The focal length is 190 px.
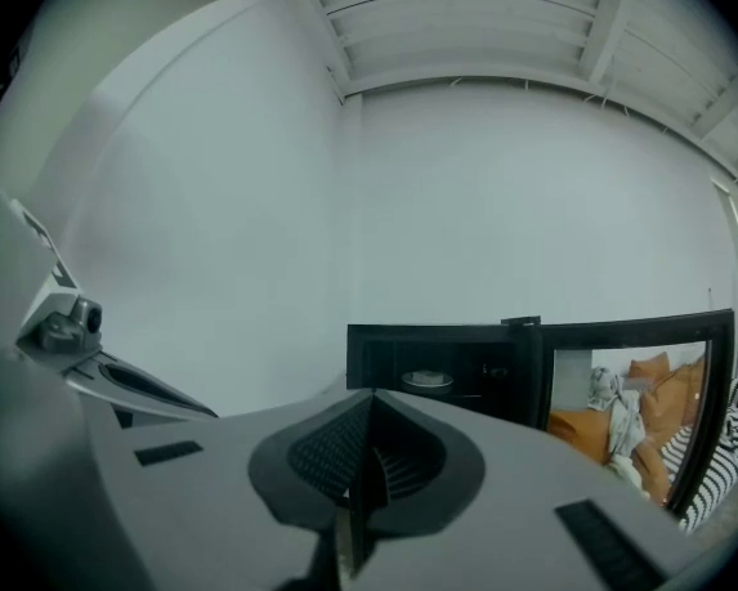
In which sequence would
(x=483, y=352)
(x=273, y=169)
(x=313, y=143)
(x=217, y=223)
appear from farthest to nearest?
(x=313, y=143) > (x=273, y=169) > (x=217, y=223) > (x=483, y=352)

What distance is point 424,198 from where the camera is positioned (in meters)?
0.899

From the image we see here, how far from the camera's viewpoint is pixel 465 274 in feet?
2.602

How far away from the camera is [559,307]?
642 millimetres

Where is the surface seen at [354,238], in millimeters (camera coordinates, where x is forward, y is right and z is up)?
(968, -73, 288)

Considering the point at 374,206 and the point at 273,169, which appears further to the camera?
the point at 374,206

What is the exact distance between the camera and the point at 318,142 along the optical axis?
0.917m

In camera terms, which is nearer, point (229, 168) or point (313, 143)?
point (229, 168)

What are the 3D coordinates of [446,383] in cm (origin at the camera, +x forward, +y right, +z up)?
(49.0, 21.3, -24.5)

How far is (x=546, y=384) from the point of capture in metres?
0.224

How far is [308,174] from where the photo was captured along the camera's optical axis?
0.846 metres

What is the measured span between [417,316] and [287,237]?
0.633 meters

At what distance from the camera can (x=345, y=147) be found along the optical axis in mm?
1065

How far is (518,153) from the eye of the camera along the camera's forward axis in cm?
77.7

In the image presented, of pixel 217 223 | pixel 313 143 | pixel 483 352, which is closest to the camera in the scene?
pixel 483 352

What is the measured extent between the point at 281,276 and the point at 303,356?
12.91 inches

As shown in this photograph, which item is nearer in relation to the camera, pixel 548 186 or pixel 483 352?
pixel 483 352

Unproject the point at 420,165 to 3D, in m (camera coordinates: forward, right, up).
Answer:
(0.934, 0.276, 0.718)

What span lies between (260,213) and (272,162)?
0.237 meters

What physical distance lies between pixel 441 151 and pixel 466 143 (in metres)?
0.168

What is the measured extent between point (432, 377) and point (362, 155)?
124.8 cm

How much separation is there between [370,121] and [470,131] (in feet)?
2.222

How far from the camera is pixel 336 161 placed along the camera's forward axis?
1.064 metres
